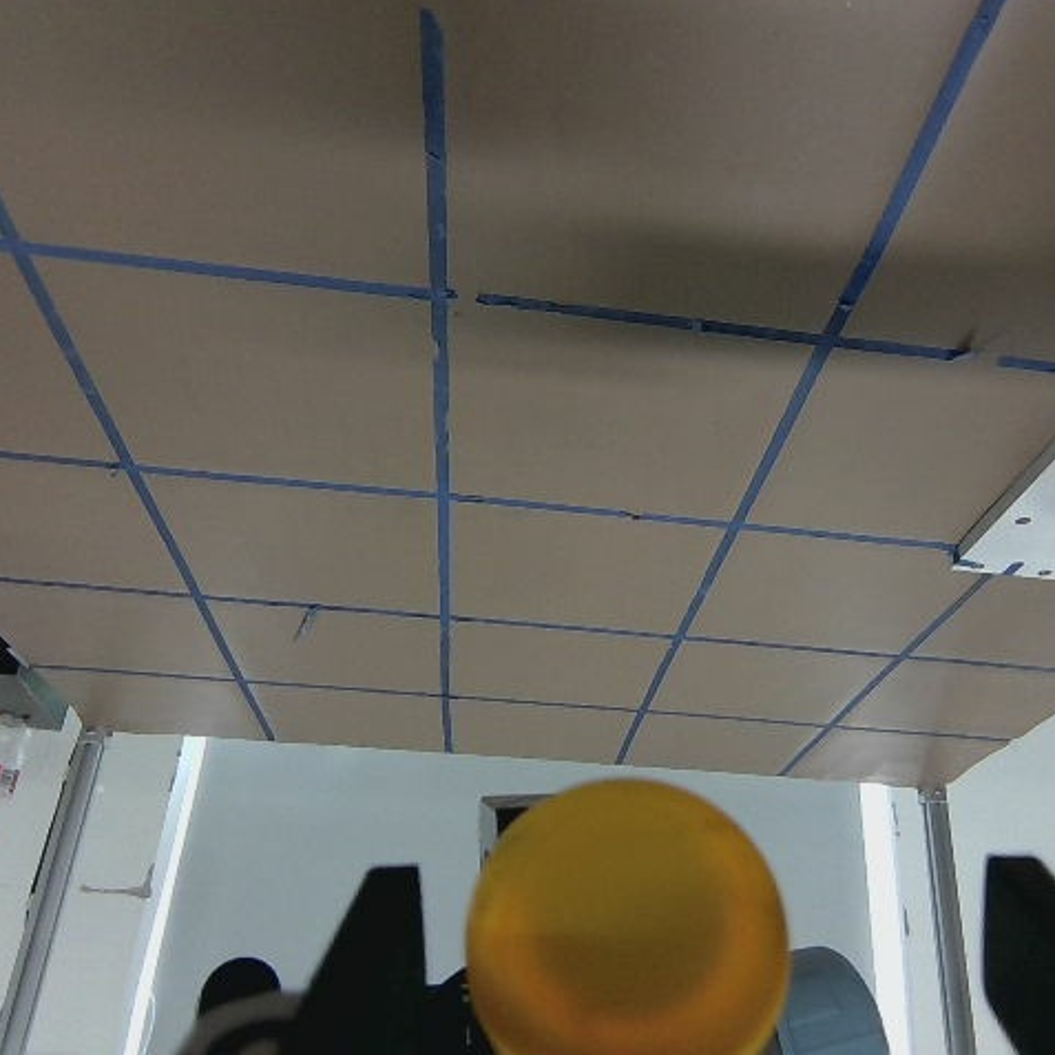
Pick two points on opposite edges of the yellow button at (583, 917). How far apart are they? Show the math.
True size ≈ 3.6 cm
Edge pixels: (469, 917), (784, 917)
Apparent size = 784 - 469 = 315 px
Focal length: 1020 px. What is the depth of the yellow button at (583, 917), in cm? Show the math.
Distance from the camera = focal length × true size / apparent size = 1020 × 3.6 / 315 = 11.7 cm
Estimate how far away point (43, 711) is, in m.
1.33
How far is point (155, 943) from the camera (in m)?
2.03
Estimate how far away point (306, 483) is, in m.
0.81
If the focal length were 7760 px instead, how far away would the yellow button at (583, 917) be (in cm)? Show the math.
Distance from the camera = focal length × true size / apparent size = 7760 × 3.6 / 315 = 88.7 cm
